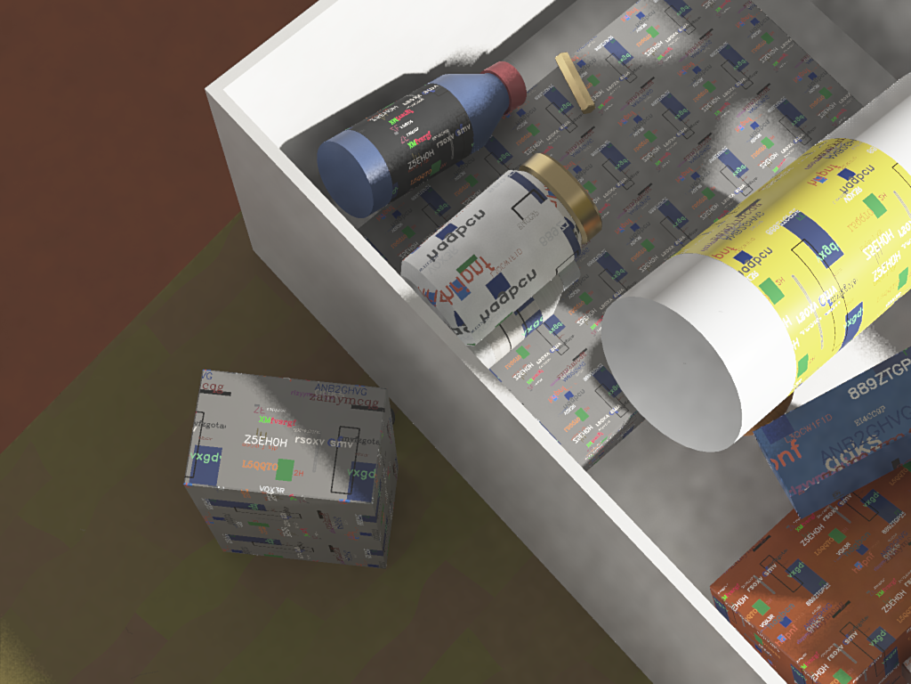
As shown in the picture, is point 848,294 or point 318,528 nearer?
point 848,294

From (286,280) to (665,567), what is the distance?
37.0cm

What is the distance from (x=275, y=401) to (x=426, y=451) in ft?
0.582

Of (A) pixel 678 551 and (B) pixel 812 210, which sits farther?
(A) pixel 678 551

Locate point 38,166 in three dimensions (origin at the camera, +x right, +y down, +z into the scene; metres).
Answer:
(-0.506, -0.212, 2.121)

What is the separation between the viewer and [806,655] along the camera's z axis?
0.944 m

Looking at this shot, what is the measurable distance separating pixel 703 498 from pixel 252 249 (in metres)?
0.325

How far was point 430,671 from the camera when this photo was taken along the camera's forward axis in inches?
40.51

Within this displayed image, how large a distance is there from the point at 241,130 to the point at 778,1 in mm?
439

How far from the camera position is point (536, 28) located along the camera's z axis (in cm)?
116.1

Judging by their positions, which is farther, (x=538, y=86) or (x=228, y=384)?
(x=538, y=86)

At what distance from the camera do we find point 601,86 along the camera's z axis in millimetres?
1088

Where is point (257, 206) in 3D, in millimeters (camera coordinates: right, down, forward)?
(-114, -78, 1010)

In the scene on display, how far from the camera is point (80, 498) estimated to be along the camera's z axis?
106.5 cm

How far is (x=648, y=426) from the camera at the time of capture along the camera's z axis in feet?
3.528

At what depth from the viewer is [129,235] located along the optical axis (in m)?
2.091

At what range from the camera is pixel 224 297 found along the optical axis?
1108 mm
